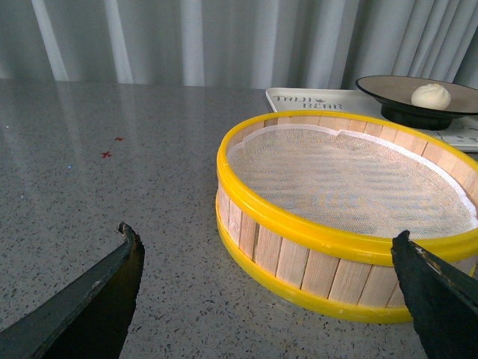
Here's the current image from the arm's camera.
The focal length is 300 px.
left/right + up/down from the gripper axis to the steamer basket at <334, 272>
0.048 m right, 0.065 m down
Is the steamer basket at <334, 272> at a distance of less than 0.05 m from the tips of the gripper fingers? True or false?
false
